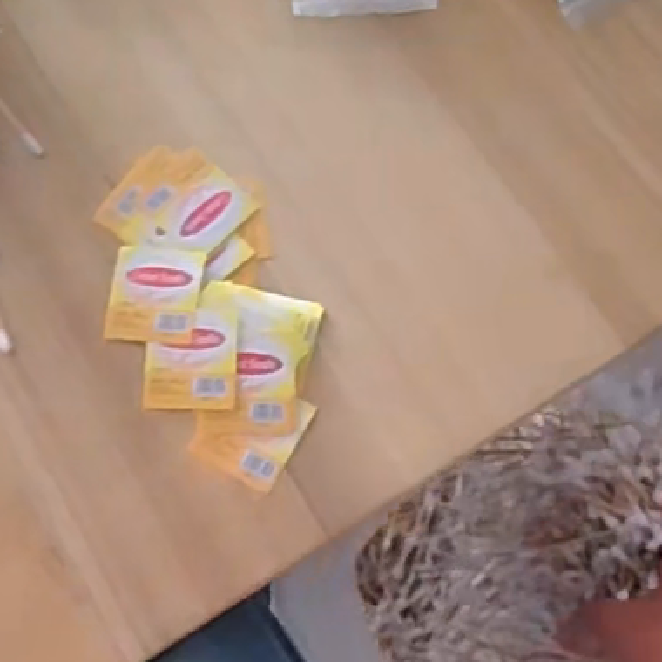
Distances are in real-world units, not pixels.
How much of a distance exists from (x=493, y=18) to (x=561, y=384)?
176 mm

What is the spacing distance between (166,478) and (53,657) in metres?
0.08

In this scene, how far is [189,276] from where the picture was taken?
430 mm

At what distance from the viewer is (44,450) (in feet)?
1.35

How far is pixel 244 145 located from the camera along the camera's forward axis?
453mm

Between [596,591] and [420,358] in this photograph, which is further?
[596,591]

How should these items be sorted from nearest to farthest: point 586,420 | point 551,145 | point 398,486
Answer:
point 398,486, point 551,145, point 586,420

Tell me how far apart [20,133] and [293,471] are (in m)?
0.20

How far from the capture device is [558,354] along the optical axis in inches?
17.11

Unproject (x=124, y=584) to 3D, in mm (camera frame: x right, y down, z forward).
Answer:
(-83, 102, 397)

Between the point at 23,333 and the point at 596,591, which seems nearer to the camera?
the point at 23,333

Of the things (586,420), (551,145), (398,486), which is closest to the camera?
(398,486)

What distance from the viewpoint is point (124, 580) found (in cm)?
39.7

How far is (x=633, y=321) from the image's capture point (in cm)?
43.9

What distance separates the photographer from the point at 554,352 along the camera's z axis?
435 mm

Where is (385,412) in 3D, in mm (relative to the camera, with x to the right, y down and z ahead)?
(23, 34, 425)

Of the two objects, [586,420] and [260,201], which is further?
[586,420]

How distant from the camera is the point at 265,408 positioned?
1.372ft

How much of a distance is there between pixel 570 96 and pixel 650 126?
0.04 meters

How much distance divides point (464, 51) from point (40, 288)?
222 millimetres

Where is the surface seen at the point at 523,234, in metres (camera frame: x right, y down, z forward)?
(0.085, -0.043, 0.448)

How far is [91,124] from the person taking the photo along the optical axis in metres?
0.46

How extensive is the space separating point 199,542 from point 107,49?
0.24 meters
